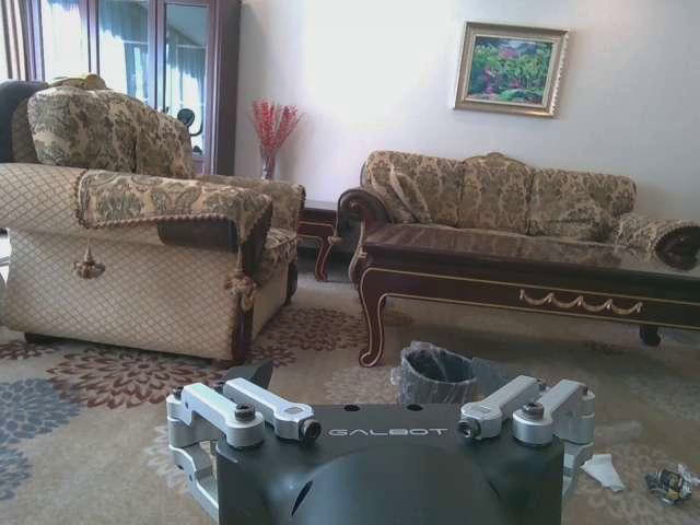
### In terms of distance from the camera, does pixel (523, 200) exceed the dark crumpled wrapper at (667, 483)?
Yes.

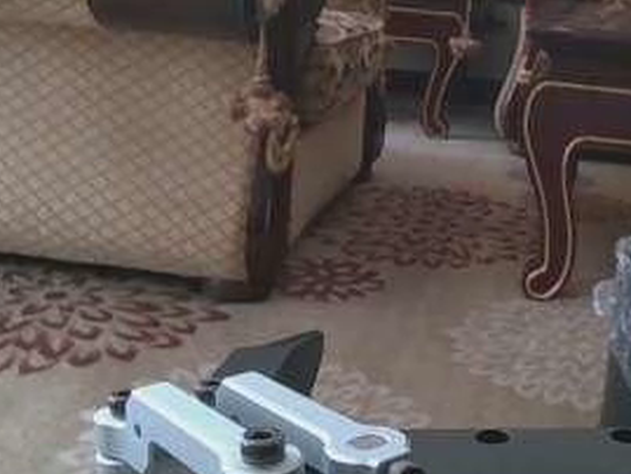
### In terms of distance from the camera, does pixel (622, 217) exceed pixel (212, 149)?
Yes.

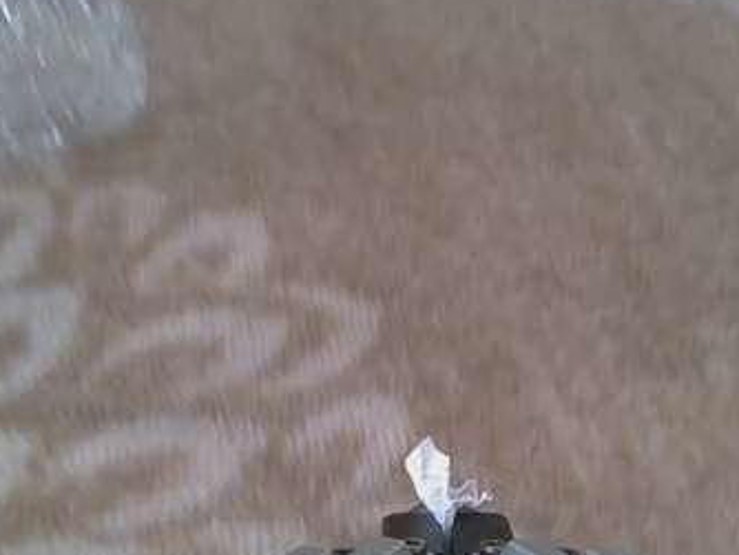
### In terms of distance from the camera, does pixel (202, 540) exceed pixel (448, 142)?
No.

